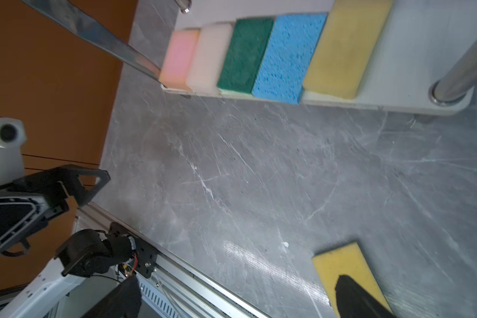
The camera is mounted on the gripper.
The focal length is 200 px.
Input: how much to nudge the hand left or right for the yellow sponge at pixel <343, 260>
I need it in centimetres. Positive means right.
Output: +15.7
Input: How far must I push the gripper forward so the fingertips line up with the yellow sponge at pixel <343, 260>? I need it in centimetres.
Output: 14.1
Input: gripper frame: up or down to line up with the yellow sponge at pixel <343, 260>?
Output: down
